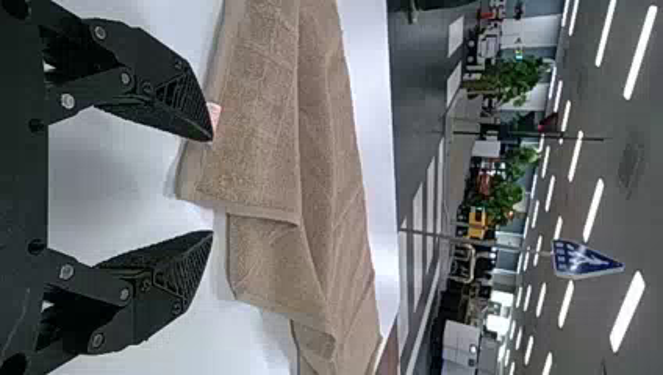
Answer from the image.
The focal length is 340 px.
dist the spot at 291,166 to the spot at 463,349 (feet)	27.6
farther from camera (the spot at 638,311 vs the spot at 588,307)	spot at 588,307
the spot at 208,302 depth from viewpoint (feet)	0.9
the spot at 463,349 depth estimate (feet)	24.0
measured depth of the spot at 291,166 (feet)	0.9
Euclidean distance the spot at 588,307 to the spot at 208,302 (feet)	22.2
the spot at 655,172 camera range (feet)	12.8
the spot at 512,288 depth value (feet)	28.4
